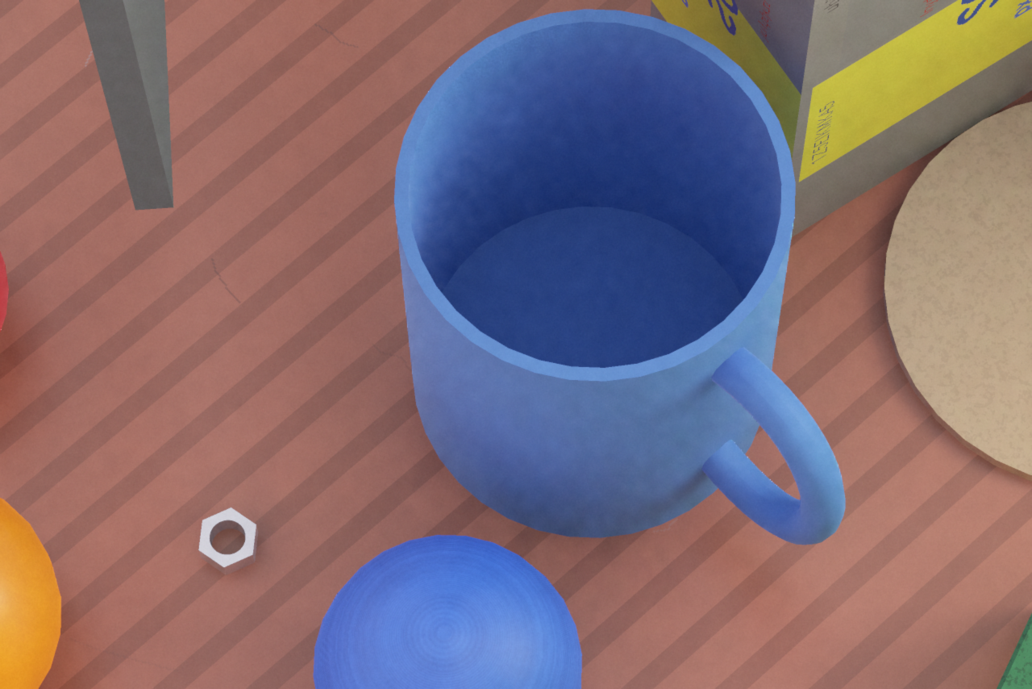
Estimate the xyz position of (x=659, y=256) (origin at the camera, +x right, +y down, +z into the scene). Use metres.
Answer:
(0.035, -0.021, 0.960)

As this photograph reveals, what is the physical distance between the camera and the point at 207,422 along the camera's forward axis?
95.1 centimetres

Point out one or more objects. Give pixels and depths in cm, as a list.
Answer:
- mug (605, 260): 96.0 cm

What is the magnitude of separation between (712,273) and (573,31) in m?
0.110

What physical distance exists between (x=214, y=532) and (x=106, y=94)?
7.63 inches

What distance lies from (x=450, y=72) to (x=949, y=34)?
12.2cm

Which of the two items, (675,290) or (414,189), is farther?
(675,290)

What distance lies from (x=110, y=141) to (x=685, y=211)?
145 millimetres

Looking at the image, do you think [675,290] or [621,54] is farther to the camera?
[675,290]

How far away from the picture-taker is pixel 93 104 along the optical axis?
0.980m

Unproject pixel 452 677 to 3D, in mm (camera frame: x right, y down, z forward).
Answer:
(-14, 73, 867)

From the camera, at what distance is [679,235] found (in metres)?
0.962

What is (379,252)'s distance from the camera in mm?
966

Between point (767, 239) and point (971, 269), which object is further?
point (971, 269)

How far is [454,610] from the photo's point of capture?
0.872 metres

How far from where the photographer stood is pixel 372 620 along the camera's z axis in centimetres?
87.6

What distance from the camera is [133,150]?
31.35 inches

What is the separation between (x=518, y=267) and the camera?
0.960m
